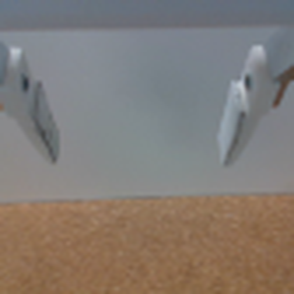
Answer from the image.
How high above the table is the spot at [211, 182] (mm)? 21 mm
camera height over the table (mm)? 336 mm
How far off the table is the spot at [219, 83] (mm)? 154 mm
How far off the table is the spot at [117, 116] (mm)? 121 mm
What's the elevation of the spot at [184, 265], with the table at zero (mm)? 0 mm
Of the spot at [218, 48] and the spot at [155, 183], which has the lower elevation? the spot at [155, 183]
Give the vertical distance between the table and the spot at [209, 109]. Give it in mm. 123 mm
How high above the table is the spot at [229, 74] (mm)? 164 mm
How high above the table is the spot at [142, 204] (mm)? 0 mm
